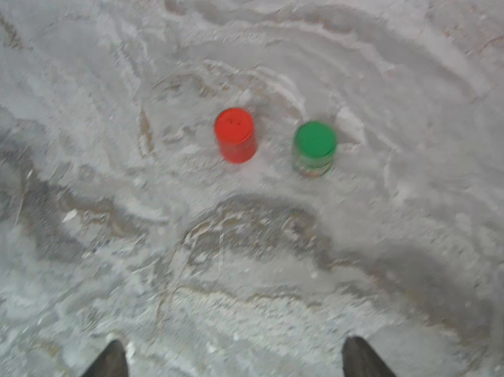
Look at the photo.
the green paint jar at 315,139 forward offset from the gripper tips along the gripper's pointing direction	18.3 centimeters.
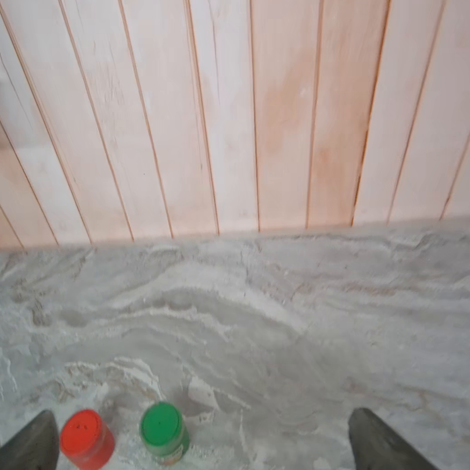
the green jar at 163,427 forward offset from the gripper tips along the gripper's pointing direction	9.0 centimeters.
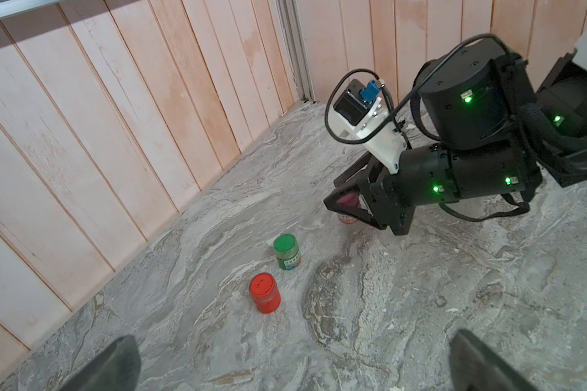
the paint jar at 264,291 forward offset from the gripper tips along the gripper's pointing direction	21.2 centimeters.
